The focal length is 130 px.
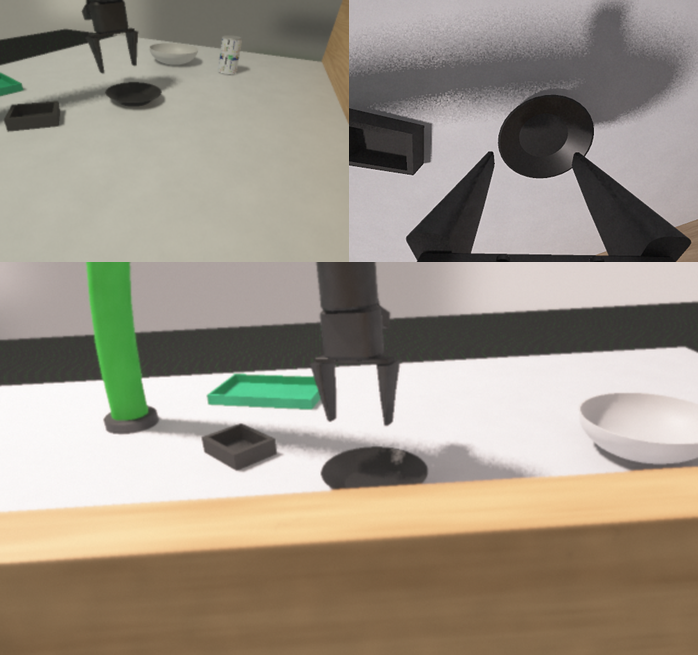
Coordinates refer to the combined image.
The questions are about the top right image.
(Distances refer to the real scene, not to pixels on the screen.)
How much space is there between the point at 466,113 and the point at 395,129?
8.6cm

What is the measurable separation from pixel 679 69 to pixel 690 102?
6.7cm

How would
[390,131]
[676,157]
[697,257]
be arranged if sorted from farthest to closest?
[697,257] > [676,157] > [390,131]

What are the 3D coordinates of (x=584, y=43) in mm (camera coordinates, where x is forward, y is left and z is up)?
(160, -75, 106)

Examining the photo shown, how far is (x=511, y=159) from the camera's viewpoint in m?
0.208

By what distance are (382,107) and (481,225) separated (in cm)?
30.4

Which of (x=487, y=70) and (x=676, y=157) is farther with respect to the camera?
(x=676, y=157)

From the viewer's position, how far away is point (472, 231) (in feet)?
0.259

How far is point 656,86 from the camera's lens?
19.2cm

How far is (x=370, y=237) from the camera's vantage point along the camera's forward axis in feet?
0.981

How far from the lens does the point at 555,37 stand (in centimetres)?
15.5

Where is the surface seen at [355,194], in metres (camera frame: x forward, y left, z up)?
(0.238, 0.305, -0.115)

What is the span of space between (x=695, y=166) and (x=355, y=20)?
587 mm

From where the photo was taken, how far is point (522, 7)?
0.458ft

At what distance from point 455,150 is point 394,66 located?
0.420ft

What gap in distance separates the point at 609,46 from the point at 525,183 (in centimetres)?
25.5

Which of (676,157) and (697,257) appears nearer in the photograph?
(676,157)

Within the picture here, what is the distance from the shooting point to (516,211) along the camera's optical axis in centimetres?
30.1

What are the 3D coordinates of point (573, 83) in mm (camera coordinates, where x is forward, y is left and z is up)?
(181, -69, 65)

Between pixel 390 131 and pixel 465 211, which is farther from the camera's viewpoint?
pixel 390 131

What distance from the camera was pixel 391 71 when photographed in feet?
0.513

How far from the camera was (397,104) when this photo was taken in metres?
0.174

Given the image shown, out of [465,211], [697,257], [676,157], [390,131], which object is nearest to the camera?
[465,211]
